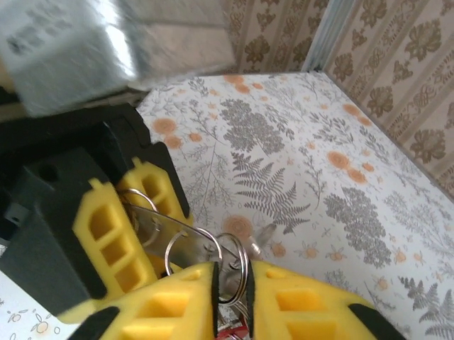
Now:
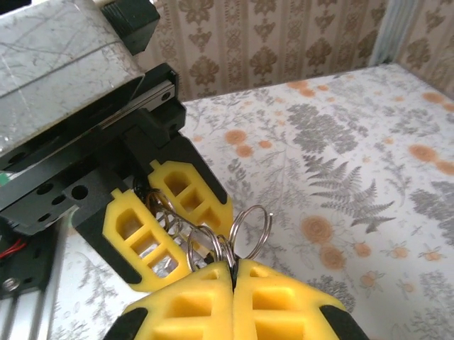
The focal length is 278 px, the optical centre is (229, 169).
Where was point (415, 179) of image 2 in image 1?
[329, 184]
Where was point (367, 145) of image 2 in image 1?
[292, 148]
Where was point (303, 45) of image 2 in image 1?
[243, 40]
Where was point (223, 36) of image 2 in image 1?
hidden
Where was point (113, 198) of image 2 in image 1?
moved
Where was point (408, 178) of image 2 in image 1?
[324, 183]
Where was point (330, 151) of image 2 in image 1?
[257, 151]
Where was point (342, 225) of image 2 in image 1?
[263, 226]
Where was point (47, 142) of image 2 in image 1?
moved
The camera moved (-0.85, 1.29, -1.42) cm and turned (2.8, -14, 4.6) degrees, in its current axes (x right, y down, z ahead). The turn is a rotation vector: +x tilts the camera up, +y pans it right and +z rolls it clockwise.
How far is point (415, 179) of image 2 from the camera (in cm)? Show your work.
In image 1: (329, 184)
Lens distortion: small
Corrected for the turn = (329, 184) rotated by (-2.8, 14, -4.6) degrees = (417, 188)
Shift in y = 188 - 179 = 9 px, too small to triangulate
Depth ~ 40.3 cm
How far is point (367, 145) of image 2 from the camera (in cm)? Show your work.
In image 1: (292, 148)
Lens distortion: small
Corrected for the turn = (292, 148) rotated by (-2.8, 14, -4.6) degrees = (367, 152)
Shift in y = 152 - 145 = 7 px, too small to triangulate
Depth ~ 45.9 cm
